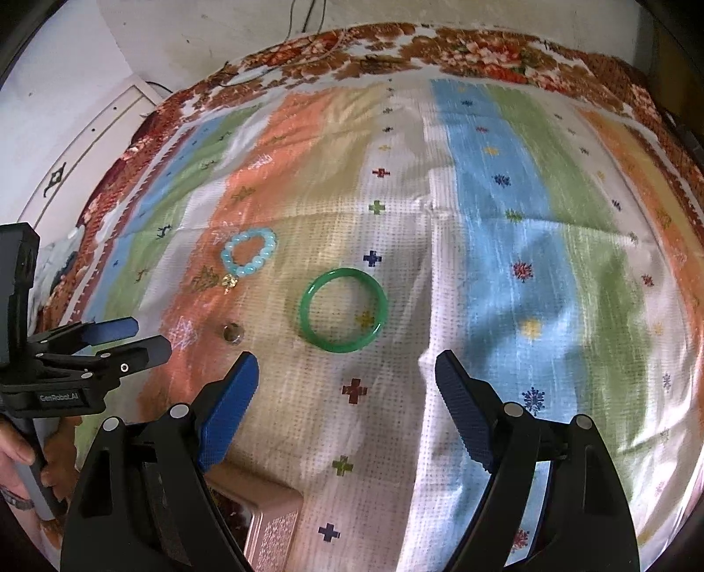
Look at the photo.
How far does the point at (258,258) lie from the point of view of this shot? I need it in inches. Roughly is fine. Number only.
11
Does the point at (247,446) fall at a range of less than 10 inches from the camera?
Yes
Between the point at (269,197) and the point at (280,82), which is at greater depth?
point at (280,82)
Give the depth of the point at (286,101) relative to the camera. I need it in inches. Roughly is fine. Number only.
19
